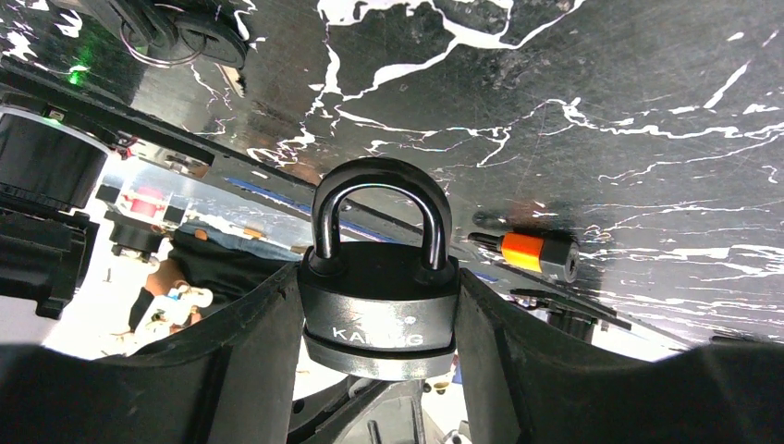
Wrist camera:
> I'm curious how wide the black padlock at (379, 289) is. In metres, please. Roughly is fine.
That'd be about 0.05 m.
> So how far away from us is the black padlock at (379, 289) in this picture (metres)? Roughly is fine.
I'd estimate 0.13 m.
